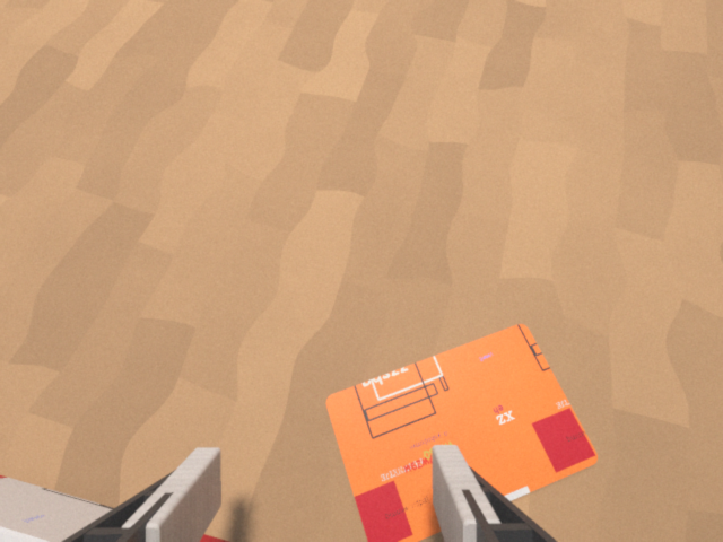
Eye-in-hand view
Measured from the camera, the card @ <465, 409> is 14 cm away.
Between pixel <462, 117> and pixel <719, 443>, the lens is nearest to pixel <719, 443>.
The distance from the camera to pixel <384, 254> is 17 cm.
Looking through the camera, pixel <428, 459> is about 13 cm away.
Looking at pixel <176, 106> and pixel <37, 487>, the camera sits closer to pixel <37, 487>.
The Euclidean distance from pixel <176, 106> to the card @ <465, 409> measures 21 cm.
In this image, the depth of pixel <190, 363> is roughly 15 cm.
